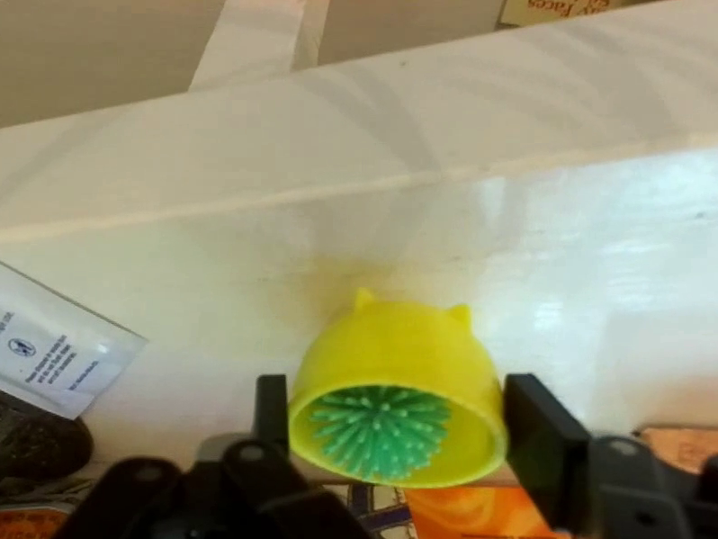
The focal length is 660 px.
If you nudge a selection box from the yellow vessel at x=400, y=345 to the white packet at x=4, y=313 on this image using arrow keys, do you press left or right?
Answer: Left
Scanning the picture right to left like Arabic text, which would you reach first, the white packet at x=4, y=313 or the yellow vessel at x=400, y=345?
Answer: The yellow vessel
